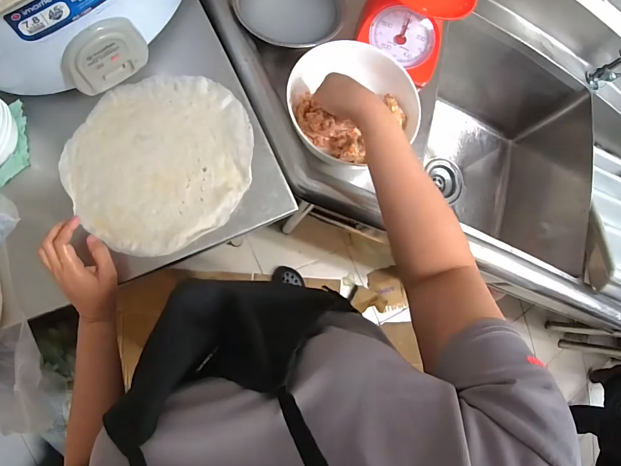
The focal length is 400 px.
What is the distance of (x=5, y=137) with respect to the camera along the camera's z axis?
39.0 centimetres

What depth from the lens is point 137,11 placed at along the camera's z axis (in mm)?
373

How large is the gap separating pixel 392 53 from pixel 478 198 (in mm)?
564

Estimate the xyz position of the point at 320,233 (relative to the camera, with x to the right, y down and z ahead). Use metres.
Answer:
(0.035, 0.001, 1.349)

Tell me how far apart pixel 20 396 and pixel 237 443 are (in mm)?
320

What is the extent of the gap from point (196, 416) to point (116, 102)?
0.429 m

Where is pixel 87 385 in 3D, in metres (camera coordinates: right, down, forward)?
(-0.249, 0.186, 0.386)

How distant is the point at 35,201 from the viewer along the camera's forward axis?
51.9 cm

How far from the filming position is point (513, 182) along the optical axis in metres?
0.986

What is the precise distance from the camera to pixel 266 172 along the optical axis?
50.2 centimetres

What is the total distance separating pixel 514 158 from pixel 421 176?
2.551 ft

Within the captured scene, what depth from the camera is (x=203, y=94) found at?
19.61 inches

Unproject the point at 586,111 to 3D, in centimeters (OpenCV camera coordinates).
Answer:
(66.5, -25.2, 73.7)

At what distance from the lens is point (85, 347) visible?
40.3cm

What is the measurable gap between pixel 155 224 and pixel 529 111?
96.8cm

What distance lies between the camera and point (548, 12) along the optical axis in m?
0.658

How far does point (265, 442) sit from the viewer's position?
22.7cm
